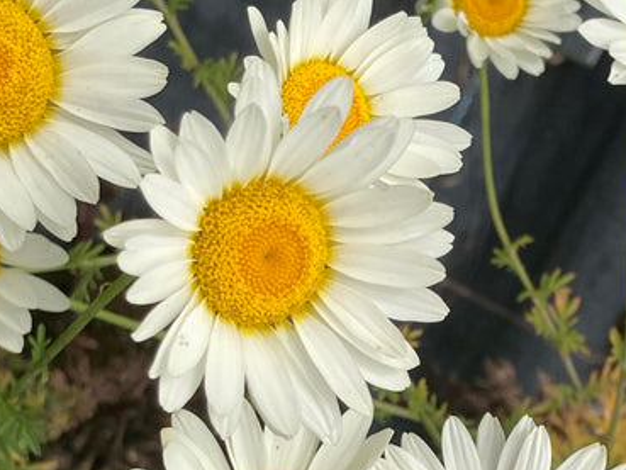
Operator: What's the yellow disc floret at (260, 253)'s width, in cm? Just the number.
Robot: 1.5
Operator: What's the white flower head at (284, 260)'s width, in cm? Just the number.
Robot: 4.1
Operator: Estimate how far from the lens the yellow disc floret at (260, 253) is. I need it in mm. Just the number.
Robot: 175
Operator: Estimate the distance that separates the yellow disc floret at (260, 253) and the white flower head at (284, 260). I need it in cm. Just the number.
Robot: 0.4
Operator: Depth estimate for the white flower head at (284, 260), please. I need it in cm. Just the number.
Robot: 17.8
